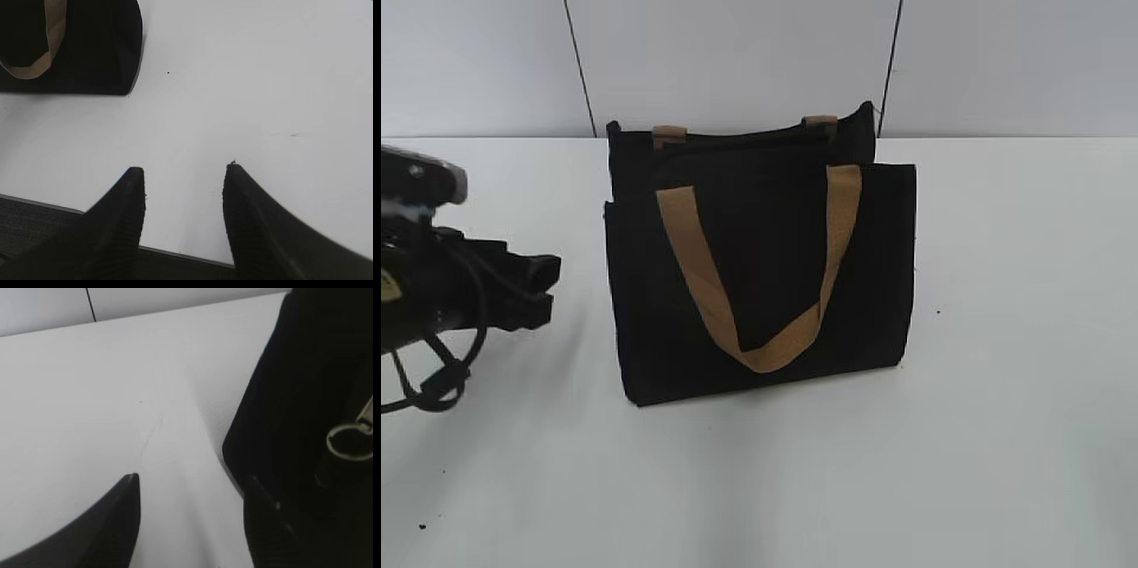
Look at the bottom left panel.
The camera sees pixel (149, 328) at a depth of 41.7 centimetres.
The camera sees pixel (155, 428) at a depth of 29.2 centimetres.
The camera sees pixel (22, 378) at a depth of 33.8 centimetres.
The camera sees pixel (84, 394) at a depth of 32.1 centimetres.
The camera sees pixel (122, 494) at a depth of 9.7 centimetres.
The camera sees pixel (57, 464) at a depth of 25.9 centimetres.
